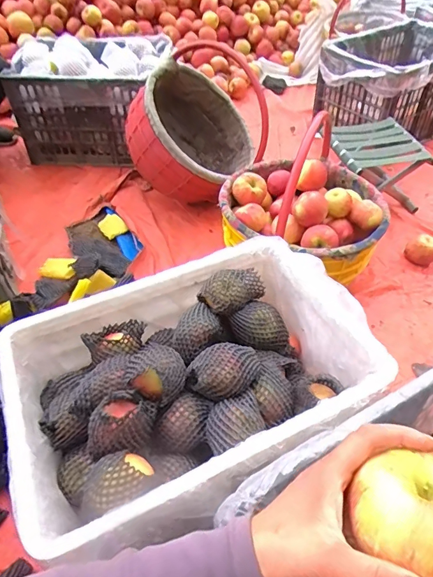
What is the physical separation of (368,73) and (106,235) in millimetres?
994

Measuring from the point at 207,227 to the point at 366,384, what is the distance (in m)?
0.791

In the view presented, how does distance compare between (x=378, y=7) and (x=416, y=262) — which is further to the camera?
(x=378, y=7)

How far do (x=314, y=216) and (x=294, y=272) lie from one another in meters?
0.267

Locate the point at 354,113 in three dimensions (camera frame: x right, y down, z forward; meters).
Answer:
(0.501, -0.636, 1.551)

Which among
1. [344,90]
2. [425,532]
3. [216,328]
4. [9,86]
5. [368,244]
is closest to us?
[425,532]

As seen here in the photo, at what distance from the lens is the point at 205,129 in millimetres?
1447

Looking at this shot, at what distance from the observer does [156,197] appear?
1387mm

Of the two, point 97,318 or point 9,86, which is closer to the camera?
point 97,318

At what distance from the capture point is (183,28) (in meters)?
2.080

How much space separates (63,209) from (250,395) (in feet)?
3.119

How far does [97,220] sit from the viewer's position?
129.7 cm

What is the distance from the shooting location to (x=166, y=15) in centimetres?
215.3

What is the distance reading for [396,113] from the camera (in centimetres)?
145.7

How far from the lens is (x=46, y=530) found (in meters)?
0.456

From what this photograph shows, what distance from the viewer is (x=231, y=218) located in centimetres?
99.2

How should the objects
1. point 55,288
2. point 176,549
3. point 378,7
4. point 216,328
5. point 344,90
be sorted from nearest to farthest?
point 176,549 < point 216,328 < point 55,288 < point 344,90 < point 378,7

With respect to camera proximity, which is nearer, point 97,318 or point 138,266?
point 97,318

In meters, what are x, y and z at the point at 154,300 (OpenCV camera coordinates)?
(-0.106, 0.020, 0.729)

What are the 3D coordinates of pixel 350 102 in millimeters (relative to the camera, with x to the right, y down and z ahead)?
(485, -675, 1545)

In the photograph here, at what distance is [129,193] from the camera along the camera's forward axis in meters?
1.383

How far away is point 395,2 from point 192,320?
2.317 meters

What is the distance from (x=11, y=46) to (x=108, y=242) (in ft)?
4.868
